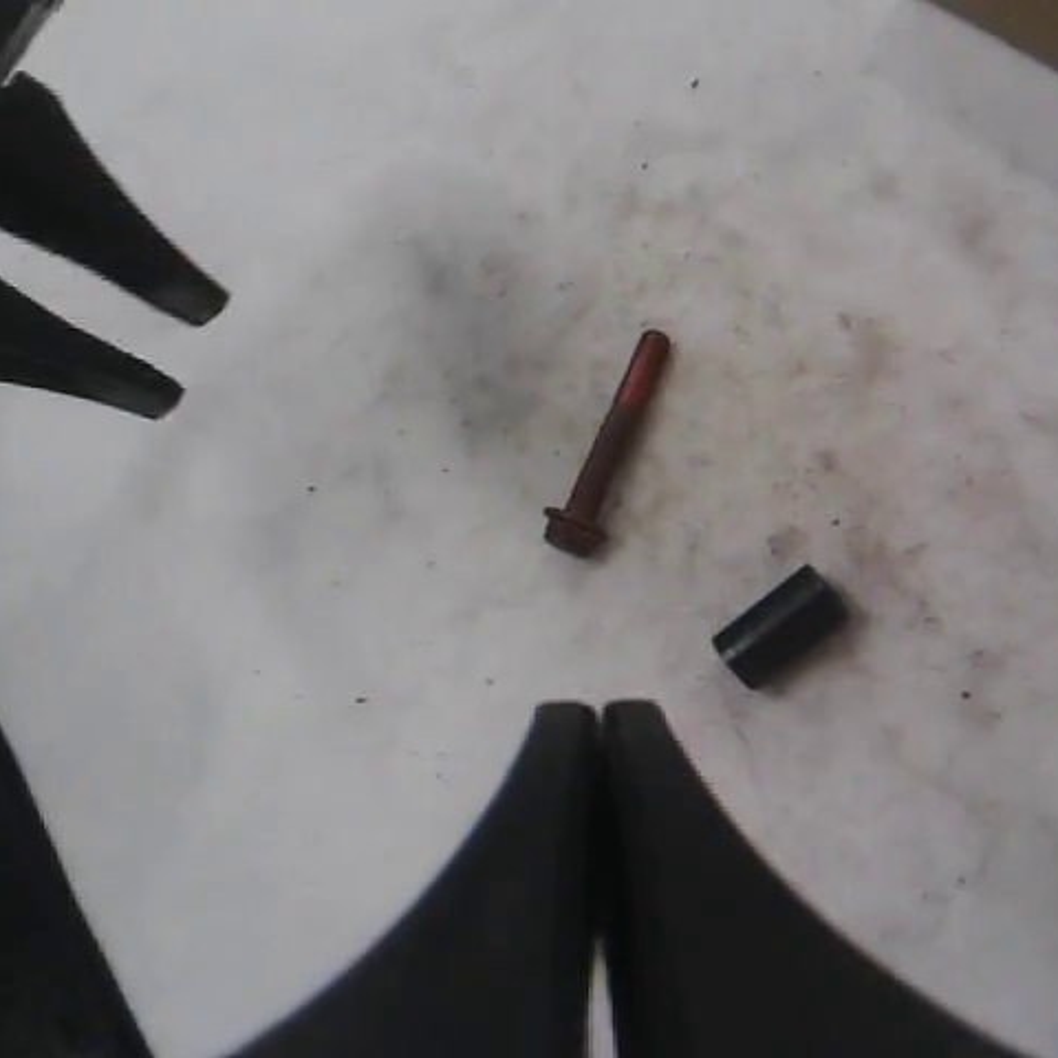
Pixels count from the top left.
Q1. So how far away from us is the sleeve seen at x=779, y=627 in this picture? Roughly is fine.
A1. About 0.28 m.

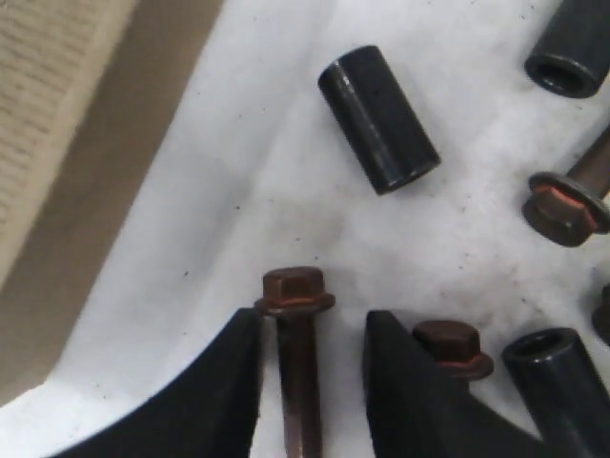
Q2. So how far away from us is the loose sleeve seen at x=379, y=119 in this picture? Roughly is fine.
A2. About 0.11 m.

